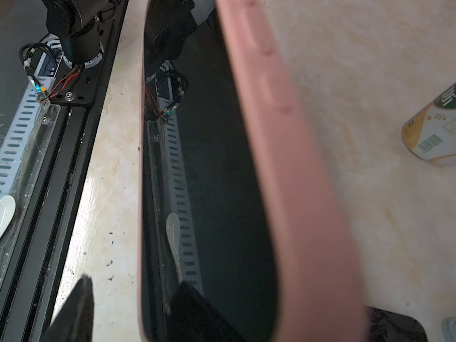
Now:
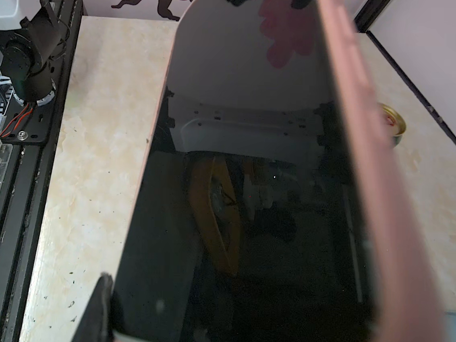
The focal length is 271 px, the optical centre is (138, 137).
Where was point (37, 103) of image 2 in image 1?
[84, 65]
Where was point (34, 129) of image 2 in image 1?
[81, 90]
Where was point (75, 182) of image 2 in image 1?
[119, 145]
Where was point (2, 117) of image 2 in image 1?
[52, 79]
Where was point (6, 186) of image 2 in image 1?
[53, 144]
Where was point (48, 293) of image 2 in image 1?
[88, 249]
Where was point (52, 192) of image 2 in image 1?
[96, 153]
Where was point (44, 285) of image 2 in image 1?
[84, 242]
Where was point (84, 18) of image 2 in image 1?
out of view
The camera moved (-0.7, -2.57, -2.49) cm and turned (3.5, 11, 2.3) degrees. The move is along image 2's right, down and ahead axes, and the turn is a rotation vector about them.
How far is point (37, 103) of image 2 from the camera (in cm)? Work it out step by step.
In image 1: (84, 65)
Lens distortion: small, but non-square pixels can throw off triangulation
Depth by eye ≈ 45.6 cm
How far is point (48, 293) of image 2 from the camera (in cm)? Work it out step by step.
In image 1: (88, 249)
Lens distortion: small, but non-square pixels can throw off triangulation
Depth by eye ≈ 31.6 cm
